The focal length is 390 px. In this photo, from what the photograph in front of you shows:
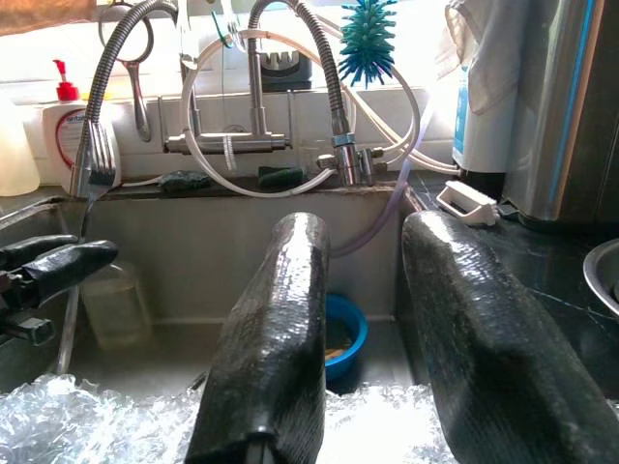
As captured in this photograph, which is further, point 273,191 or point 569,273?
point 273,191

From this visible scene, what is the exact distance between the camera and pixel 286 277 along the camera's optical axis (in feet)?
0.220

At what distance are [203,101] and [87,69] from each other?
0.224 metres

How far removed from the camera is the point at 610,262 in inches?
9.87

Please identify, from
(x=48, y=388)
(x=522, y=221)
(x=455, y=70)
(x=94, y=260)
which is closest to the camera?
(x=48, y=388)

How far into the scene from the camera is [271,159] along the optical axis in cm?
56.5

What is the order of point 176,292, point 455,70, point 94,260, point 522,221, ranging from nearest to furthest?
point 94,260
point 522,221
point 455,70
point 176,292

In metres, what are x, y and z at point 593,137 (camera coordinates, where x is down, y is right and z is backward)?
(-0.075, 0.240, -0.324)

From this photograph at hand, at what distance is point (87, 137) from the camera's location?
402 mm

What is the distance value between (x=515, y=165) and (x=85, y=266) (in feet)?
1.304

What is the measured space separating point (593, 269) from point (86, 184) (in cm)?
44.7

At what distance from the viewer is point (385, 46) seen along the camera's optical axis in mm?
367

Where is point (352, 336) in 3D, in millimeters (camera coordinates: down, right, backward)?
(151, 58, -526)

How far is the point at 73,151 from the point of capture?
21.61 inches

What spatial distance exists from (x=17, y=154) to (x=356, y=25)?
21.41 inches

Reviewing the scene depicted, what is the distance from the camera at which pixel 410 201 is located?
1.551 ft

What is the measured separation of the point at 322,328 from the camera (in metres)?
0.062

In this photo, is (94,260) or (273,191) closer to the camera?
(94,260)

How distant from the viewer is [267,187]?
544 millimetres

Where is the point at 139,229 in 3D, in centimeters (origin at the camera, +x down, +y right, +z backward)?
(0.4, -25.3, -57.2)

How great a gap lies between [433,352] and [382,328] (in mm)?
526

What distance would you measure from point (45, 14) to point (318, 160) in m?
0.483
